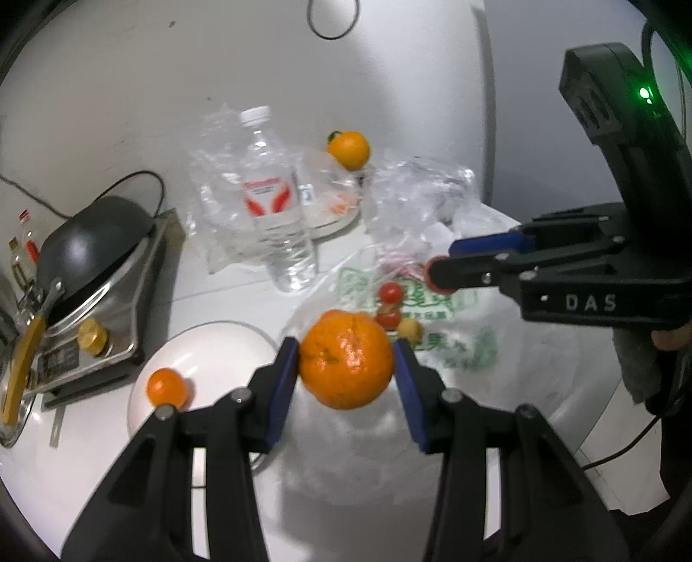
How wide does the hand have to open to take the orange located at (347,356)?

4.1 cm

Q: distance between the white plate located at (217,356) and the orange located at (347,356)?

20.7 cm

I want to know how far the white plate located at (217,356) is from the camera.

25.0 cm

How far is the orange located at (347,356) from where the picture was taken?

10.2 cm

